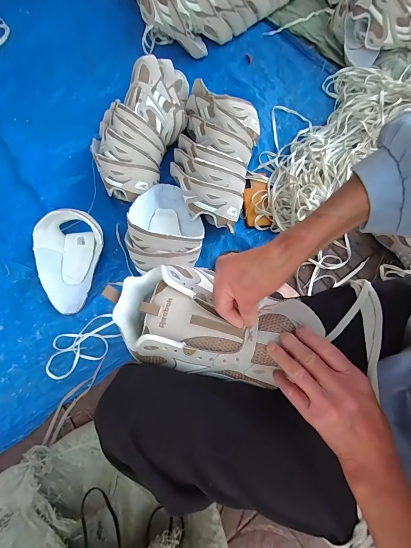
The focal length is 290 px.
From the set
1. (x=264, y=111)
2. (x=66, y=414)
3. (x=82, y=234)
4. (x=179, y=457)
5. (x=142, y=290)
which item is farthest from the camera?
(x=264, y=111)

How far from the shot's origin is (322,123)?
0.888 m

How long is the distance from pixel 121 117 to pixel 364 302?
66.3 centimetres

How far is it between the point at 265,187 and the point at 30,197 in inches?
25.49

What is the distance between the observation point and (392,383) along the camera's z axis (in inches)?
12.50

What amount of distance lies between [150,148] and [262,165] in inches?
12.49

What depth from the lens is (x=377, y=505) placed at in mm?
252

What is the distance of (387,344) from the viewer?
33.2 centimetres

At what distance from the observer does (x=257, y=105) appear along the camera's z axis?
0.883 m

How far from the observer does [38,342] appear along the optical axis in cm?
69.7

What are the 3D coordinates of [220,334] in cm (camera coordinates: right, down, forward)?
(1.7, 6.7, 32.2)

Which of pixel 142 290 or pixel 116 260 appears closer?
pixel 142 290

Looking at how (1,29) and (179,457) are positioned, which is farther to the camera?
(1,29)

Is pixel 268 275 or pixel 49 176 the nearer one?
pixel 268 275

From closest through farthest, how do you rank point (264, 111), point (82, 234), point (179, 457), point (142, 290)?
point (179, 457)
point (142, 290)
point (82, 234)
point (264, 111)

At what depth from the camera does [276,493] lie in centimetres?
27.8

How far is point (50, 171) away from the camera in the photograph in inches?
32.90

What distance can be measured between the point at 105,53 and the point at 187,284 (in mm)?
997

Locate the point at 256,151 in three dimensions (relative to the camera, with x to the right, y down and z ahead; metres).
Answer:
(0.143, -0.345, 0.826)

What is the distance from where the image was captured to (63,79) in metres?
0.953

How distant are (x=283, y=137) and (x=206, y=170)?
1.150 ft

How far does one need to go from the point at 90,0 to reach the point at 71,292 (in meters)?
1.037

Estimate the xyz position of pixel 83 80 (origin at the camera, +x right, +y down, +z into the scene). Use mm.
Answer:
(-391, -621, 940)
